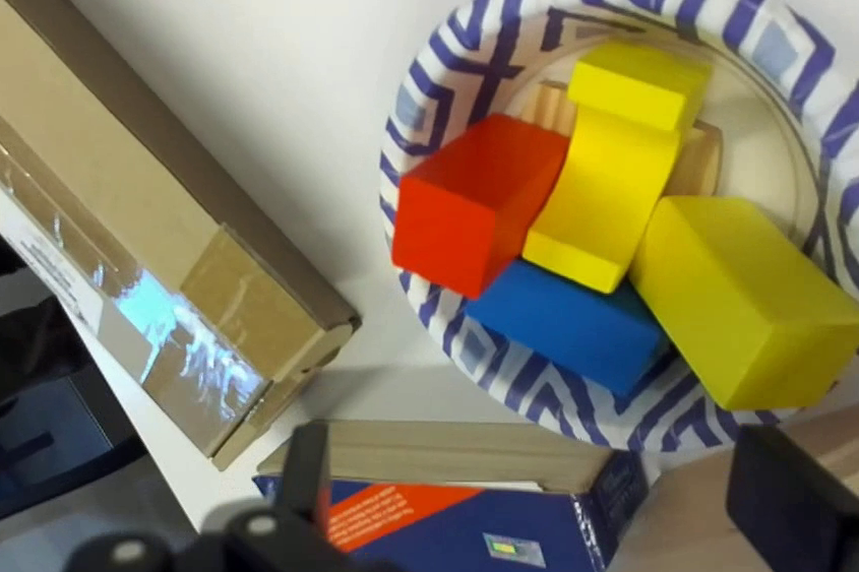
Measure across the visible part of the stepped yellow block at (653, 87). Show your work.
True size ≈ 3.3 cm
Opposite edges: (576, 64), (702, 102)
Size in the image = √((702 - 576)² + (102 - 64)²) = 132 px
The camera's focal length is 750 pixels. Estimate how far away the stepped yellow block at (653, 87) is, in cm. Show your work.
Distance from the camera = focal length · true size / size in the image = 750 · 3.3 / 132 = 18.8 cm
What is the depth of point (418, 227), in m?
0.207
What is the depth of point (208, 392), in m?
0.343
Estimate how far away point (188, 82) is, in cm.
32.7
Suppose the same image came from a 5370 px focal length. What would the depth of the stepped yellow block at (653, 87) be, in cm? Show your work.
Distance from the camera = focal length · true size / size in the image = 5370 · 3.3 / 132 = 134.2 cm
